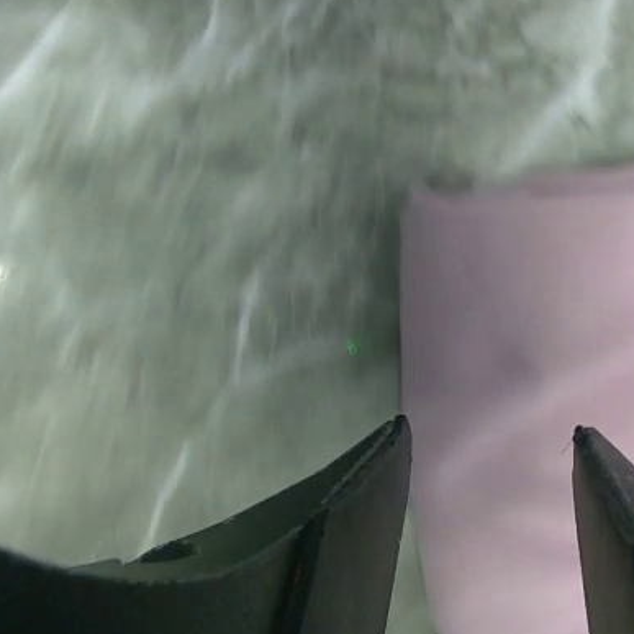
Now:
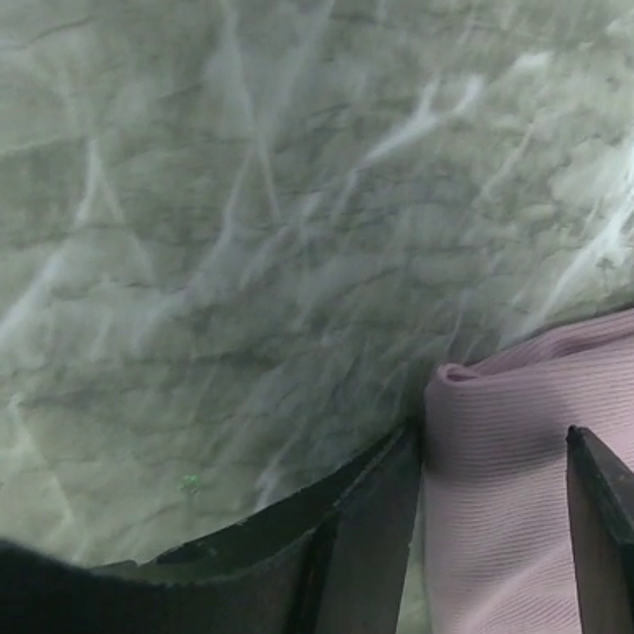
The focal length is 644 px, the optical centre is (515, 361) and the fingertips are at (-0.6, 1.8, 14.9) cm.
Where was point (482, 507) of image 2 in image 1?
[456, 347]
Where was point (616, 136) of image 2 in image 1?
out of view
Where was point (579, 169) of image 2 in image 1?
[549, 15]
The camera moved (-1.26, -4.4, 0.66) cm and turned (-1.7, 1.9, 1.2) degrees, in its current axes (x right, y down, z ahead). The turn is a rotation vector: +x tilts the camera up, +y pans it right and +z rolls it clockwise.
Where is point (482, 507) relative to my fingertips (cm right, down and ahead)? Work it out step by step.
In image 1: (456, 347)
Lens distortion: small
Without the rotation = (456, 347) rotated by (1.7, -1.9, -1.2) degrees = (434, 329)
Disparity in y = 329 - 507 = -178 px
Pixels from centre = 329 - 361 = -32 px
Depth = (focal length × move down - pixels from centre × move ahead) / disparity = (644 × (-4.4) - (-32) × 0.66) / (-178) = (-2833.6 - (-21.12)) / (-178) = -2812.48 / (-178) = 15.8 cm
Right of the camera = (x - centre x) × depth / focal length = (482 - 515) × 15.8 / 644 = -0.8 cm
Down from the camera = (y - centre y) × depth / focal length = (507 - 361) × 15.8 / 644 = 3.6 cm
From the fingertips = (right, down, depth) - fingertips = (-0.8, 3.6, 15.8) - (-0.6, 1.8, 14.9) = (-0.2, 1.8, 0.9) cm
If I closed now, would that point be between the fingertips? no
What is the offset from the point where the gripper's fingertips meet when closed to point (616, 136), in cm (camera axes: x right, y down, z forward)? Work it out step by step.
In image 1: out of view, so can't triangulate
Depth by eye ≈ 14.2 cm
Right of the camera = (x - centre x) × depth / focal length = (616 - 515) × 14.2 / 644 = 2.2 cm
Down from the camera = (y - centre y) × depth / focal length = (136 - 361) × 14.2 / 644 = -5.0 cm
From the fingertips = (right, down, depth) - fingertips = (2.2, -5.0, 14.2) - (-0.6, 1.8, 14.9) = (2.8, -6.8, -0.7) cm
If I closed now, would that point be between the fingertips? no
